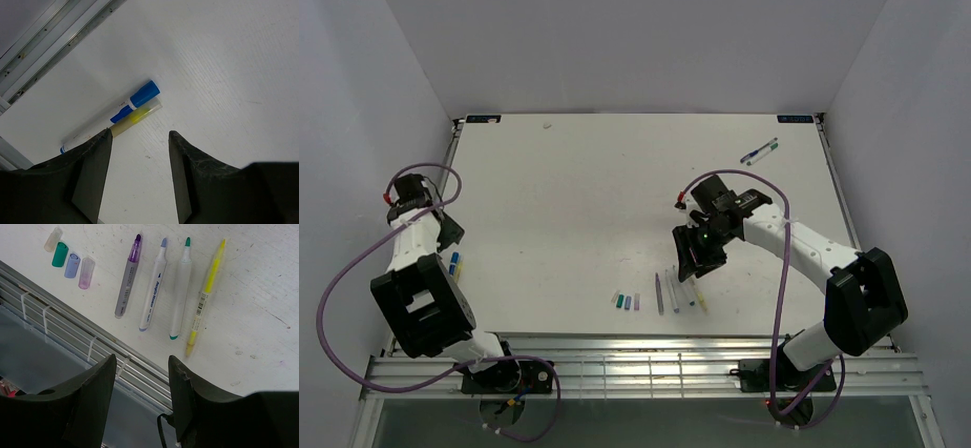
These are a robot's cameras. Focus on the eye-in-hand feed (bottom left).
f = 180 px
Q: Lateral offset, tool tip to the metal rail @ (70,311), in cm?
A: left: 12.5 centimeters
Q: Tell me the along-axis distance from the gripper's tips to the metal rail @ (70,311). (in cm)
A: 14.1 centimeters
